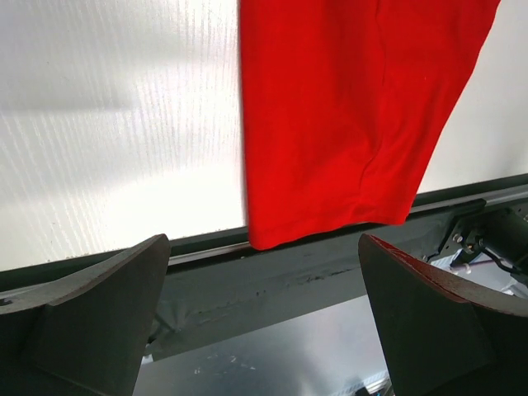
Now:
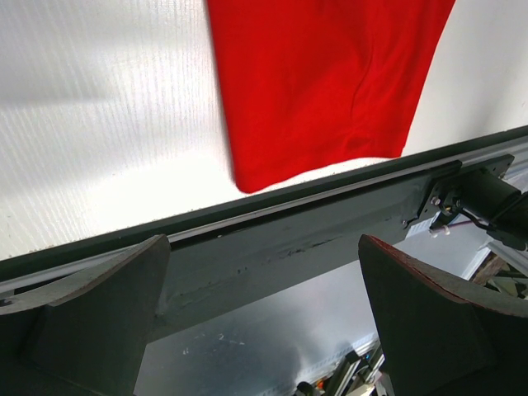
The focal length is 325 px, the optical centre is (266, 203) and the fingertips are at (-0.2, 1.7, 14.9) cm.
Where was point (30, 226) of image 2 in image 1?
[71, 234]
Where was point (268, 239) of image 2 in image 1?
[289, 264]
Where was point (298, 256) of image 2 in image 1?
[316, 284]
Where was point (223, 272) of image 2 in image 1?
[242, 293]
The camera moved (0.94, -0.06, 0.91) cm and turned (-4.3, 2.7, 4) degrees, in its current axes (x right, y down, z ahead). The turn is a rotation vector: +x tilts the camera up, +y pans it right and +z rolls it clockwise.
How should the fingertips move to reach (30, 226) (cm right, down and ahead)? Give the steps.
In image 1: (71, 234)
Lens distortion: small
Without the rotation = (71, 234) rotated by (4.3, -2.7, -4) degrees = (53, 224)
Disparity in x = 53 − 30 = 23 px
Pixels from centre = 53 − 266 = -213 px
Depth = (focal length × move right − pixels from centre × move ahead) ÷ disparity = (325 × 0.94 − (-213) × 0.91) ÷ 23 = (305.5 − (-193.83)) ÷ 23 = 499.33 ÷ 23 = 21.7 cm
Right of the camera ≈ -15.9 cm
Down from the camera ≈ 1.6 cm
From the fingertips = (right, down, depth) − fingertips = (-15.9, 1.6, 21.7) − (-0.2, 1.7, 14.9) = (-15.7, -0.1, 6.8) cm
Between the fingers? no
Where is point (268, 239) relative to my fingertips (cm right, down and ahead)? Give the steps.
In image 1: (289, 264)
Lens distortion: small
Without the rotation = (289, 264) rotated by (4.3, -2.7, -4) degrees = (277, 238)
Disparity in x = 277 − 268 = 9 px, too small to triangulate
Estimated depth ≈ 34.5 cm
Right of the camera = (x − centre x) × depth ÷ focal length = (268 − 266) × 34.5 ÷ 325 = 0.2 cm
Down from the camera = (y − centre y) × depth ÷ focal length = (239 − 203) × 34.5 ÷ 325 = 3.8 cm
From the fingertips = (right, down, depth) − fingertips = (0.2, 3.8, 34.5) − (-0.2, 1.7, 14.9) = (0.4, 2.1, 19.6) cm
Between the fingers? no
